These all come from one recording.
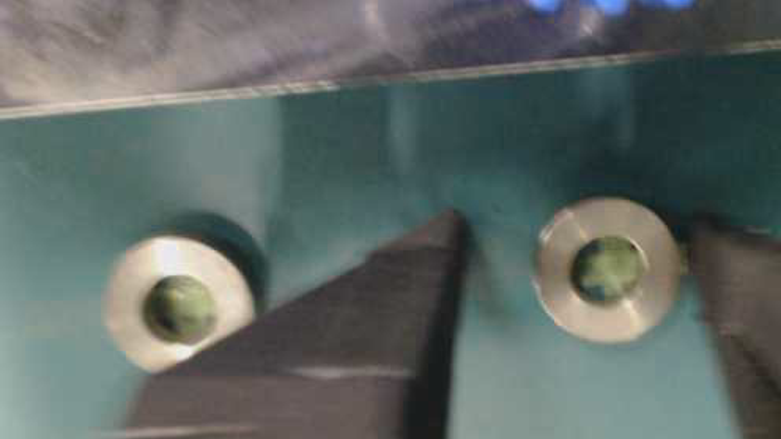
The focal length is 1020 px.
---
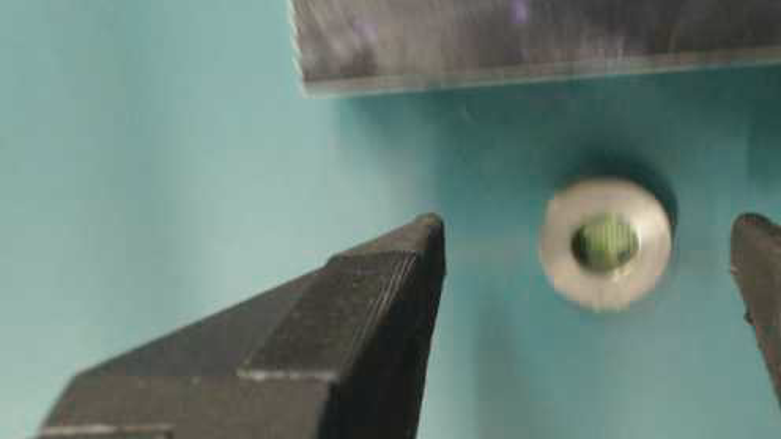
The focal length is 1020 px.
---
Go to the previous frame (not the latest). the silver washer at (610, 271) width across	2.4 centimetres.
